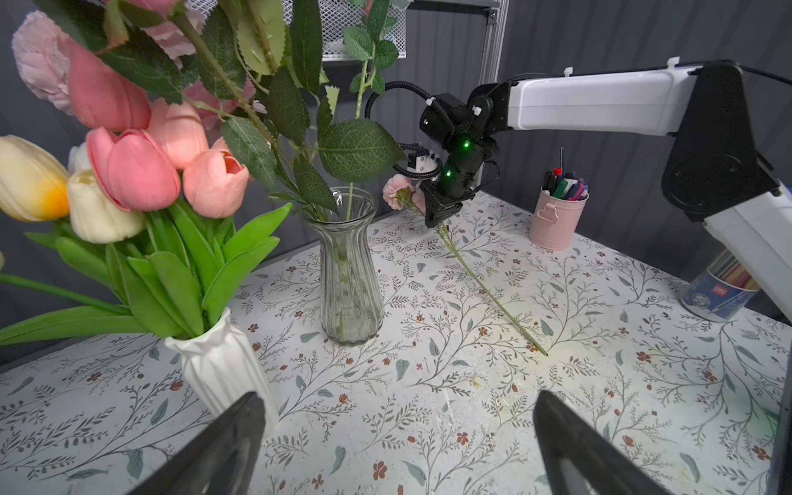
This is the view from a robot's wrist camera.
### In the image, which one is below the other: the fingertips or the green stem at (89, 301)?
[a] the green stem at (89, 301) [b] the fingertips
b

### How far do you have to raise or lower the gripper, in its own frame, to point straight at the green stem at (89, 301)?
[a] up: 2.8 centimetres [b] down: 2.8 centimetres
b

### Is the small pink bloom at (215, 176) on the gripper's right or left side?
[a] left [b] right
a

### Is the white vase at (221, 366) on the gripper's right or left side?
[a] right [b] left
b

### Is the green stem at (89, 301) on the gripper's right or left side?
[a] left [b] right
a

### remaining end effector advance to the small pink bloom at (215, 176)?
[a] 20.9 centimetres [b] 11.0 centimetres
b

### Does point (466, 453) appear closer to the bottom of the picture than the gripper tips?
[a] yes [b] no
a

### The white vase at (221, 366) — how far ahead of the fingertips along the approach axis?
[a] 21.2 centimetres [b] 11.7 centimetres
b

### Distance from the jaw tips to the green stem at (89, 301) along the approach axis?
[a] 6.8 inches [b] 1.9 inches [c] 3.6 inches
c

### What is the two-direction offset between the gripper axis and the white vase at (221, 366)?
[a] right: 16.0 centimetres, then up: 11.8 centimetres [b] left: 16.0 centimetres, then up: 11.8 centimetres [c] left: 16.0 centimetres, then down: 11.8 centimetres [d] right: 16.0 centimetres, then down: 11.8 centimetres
c

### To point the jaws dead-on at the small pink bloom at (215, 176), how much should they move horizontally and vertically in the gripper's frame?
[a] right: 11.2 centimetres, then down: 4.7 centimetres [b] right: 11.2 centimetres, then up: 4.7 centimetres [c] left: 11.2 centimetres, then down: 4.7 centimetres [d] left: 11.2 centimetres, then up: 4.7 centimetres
d

